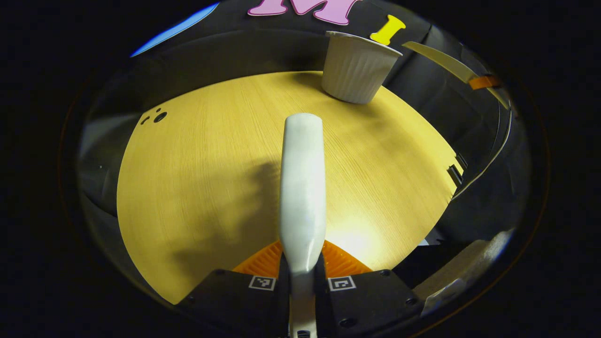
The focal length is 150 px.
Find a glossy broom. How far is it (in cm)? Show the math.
Position in the image: (303, 188)
Endpoints: (279, 225), (326, 225)
Size in pixels = 326 - 279 = 47 px
Real size ~ 3.5 cm
Depth = focal length * real size / size in pixels = 150 * 3.5 / 47 = 11.2 cm
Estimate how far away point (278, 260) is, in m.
0.10
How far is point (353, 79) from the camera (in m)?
0.29
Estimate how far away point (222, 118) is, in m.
0.28
